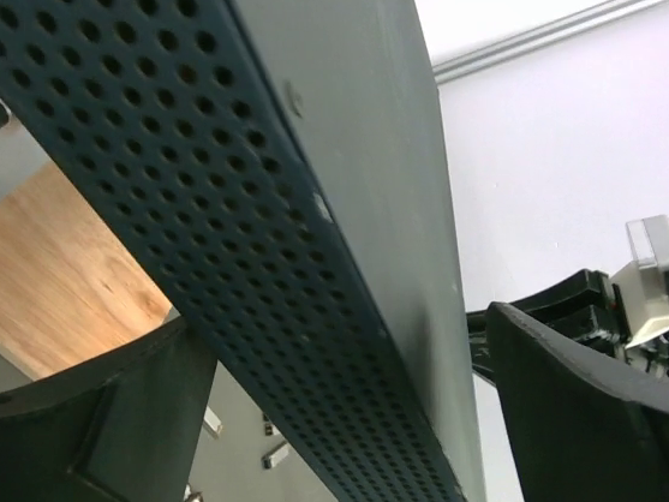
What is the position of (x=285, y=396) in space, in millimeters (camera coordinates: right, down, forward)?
(-12, 37, 118)

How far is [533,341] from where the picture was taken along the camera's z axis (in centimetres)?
10.8

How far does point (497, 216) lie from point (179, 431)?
2.743 ft

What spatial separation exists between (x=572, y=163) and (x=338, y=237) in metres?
0.871

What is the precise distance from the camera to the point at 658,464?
63 mm

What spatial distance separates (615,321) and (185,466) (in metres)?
0.292

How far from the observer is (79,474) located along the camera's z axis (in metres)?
0.076

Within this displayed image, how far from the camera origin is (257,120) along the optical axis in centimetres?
7.1

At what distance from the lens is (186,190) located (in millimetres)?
80

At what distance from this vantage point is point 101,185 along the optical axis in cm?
8.2

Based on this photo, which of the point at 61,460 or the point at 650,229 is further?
the point at 650,229

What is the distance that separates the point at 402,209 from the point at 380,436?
6.7 cm

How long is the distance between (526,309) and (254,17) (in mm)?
327

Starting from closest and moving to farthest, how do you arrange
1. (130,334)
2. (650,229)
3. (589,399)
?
(589,399), (650,229), (130,334)

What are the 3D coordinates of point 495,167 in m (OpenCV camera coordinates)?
(0.305, -0.158, 0.878)

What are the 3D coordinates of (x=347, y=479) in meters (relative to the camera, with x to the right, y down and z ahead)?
(0.004, 0.071, 0.145)

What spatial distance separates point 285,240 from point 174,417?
0.195 feet

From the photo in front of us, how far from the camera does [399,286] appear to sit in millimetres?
118

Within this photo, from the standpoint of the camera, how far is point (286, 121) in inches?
2.81

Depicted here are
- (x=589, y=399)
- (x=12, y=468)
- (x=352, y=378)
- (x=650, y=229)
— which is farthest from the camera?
(x=650, y=229)

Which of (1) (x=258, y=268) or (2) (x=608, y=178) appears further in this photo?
(2) (x=608, y=178)

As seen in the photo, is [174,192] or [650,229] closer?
[174,192]

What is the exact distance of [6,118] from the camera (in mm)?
312
